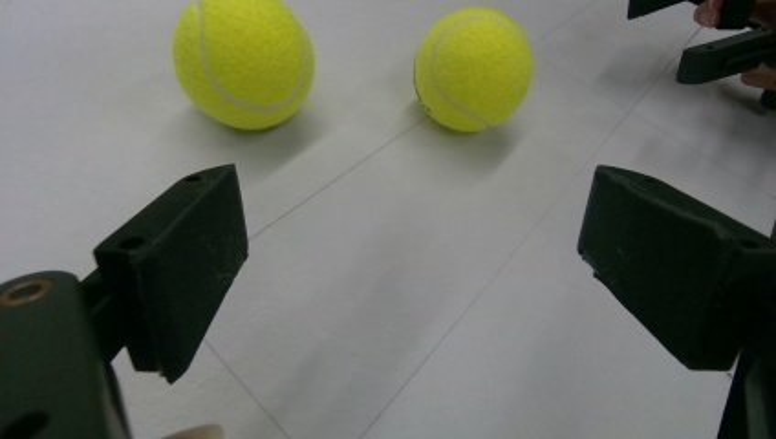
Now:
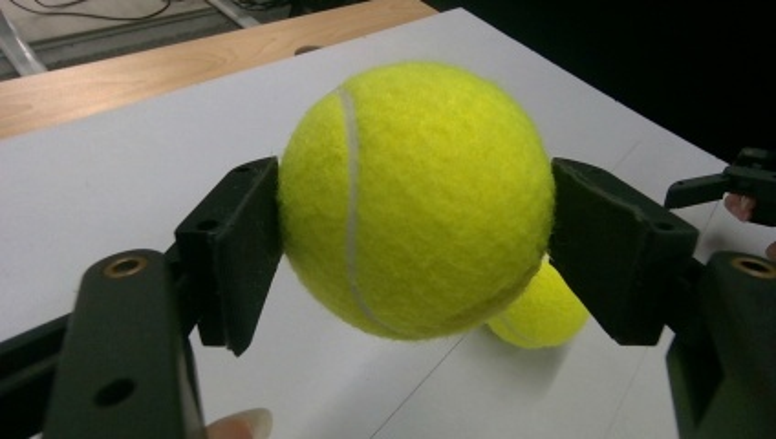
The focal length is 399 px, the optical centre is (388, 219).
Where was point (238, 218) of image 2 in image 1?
on the gripper
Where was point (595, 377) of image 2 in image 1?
[544, 166]
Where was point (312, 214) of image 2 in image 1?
moved
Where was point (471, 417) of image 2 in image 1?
[411, 189]
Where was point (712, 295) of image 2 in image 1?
on the gripper
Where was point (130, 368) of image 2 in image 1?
on the gripper
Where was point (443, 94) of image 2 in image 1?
moved
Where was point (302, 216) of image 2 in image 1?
moved
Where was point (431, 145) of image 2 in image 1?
moved
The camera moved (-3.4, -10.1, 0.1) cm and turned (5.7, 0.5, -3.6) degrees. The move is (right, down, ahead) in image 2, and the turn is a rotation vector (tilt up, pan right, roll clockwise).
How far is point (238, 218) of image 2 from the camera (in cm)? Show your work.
In image 1: it moves with the camera, so can't triangulate
Depth ≈ 8.0 cm
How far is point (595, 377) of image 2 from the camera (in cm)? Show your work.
In image 1: (544, 166)
Lens distortion: small
With the camera's turn undone = (544, 166) rotated by (-5.7, -0.5, 3.6) degrees = (541, 216)
Parallax in y = 216 − 377 = -161 px
Pixels from centre = 216 − 219 = -3 px
Depth = (focal length × move down − pixels from centre × move ahead) ÷ parallax = (399 × (-10.1) − (-3) × 0.1) ÷ (-161) = (-4029.9 − (-0.3)) ÷ (-161) = -4029.6 ÷ (-161) = 25.0 cm
